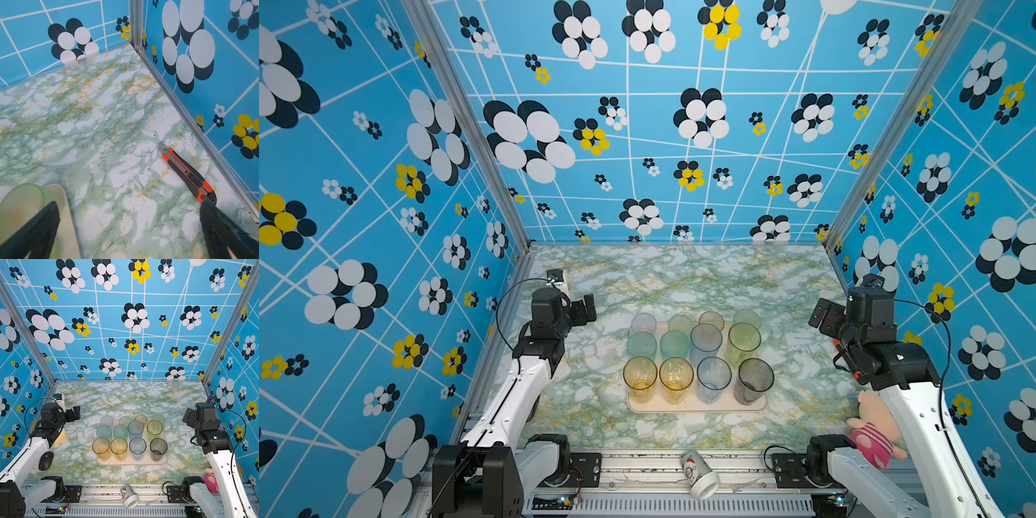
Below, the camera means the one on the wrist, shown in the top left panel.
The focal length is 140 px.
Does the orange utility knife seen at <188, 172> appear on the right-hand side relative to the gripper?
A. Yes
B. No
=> A
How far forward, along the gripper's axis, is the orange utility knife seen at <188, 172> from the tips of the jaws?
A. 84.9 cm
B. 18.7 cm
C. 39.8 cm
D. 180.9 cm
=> B
